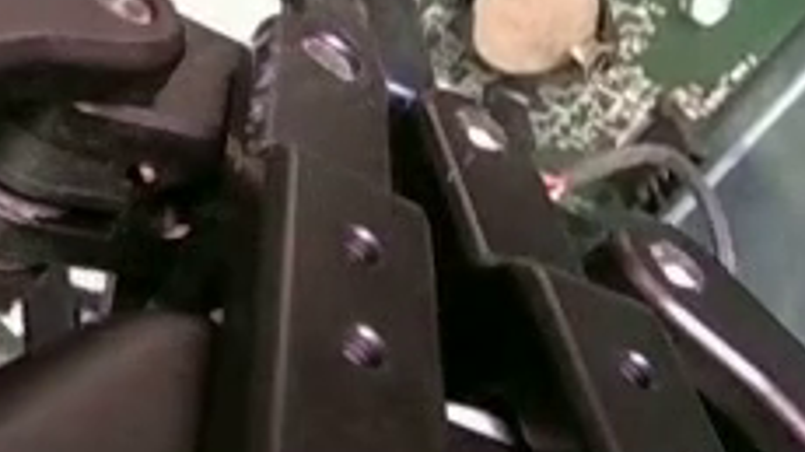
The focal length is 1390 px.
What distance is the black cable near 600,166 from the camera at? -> 217 millimeters, roughly.
